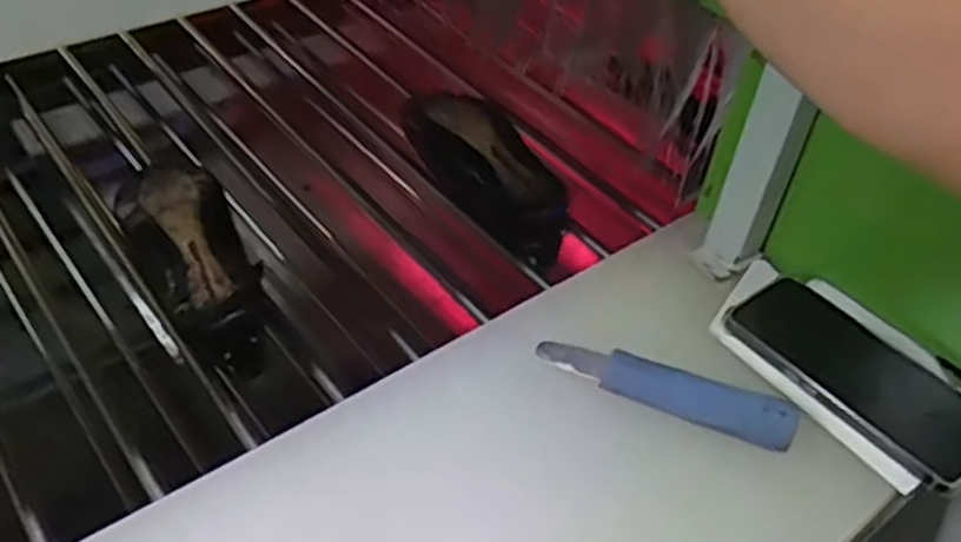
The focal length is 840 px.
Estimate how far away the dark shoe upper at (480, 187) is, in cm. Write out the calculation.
Opposite edges: (412, 96), (554, 264)
Actual size parallel to the image plane ≈ 19.5 cm
Size in the image = sqrt((554 - 412)^2 + (264 - 96)^2) = 220 px
Depth = focal length * actual size / size in the image = 840 * 19.5 / 220 = 74.5 cm
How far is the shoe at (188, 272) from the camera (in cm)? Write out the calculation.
Opposite edges: (148, 167), (257, 375)
Actual size parallel to the image plane ≈ 17.5 cm
Size in the image = sqrt((257 - 148)^2 + (375 - 167)^2) = 235 px
Depth = focal length * actual size / size in the image = 840 * 17.5 / 235 = 62.6 cm
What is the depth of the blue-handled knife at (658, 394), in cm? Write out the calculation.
Opposite edges: (537, 345), (795, 431)
Actual size parallel to the image plane ≈ 16.6 cm
Size in the image = sqrt((795 - 537)^2 + (431 - 345)^2) = 272 px
Depth = focal length * actual size / size in the image = 840 * 16.6 / 272 = 51.3 cm
